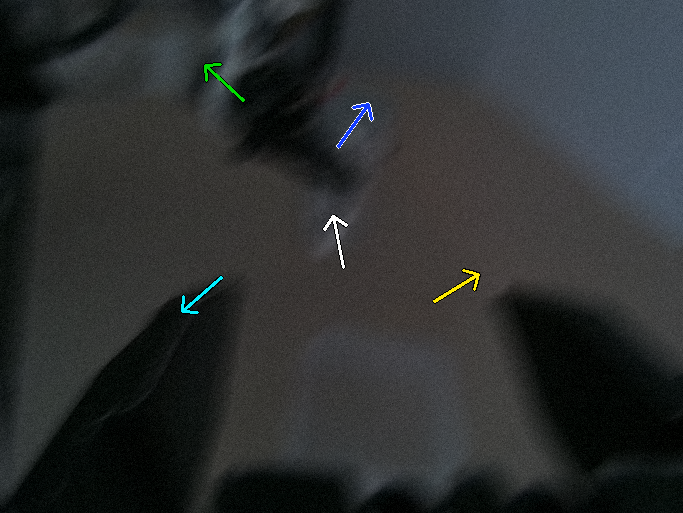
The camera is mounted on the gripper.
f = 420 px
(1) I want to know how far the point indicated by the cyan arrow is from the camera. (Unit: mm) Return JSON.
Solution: {"result_mm": 74}
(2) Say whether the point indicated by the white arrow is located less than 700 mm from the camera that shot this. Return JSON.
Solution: {"result": true}
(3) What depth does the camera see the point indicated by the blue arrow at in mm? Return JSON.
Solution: {"result_mm": 273}
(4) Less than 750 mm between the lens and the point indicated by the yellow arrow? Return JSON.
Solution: {"result": true}
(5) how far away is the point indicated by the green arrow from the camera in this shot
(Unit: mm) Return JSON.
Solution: {"result_mm": 284}
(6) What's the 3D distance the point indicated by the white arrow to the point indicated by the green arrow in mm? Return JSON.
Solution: {"result_mm": 134}
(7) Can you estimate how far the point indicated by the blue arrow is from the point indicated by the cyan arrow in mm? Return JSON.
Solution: {"result_mm": 231}
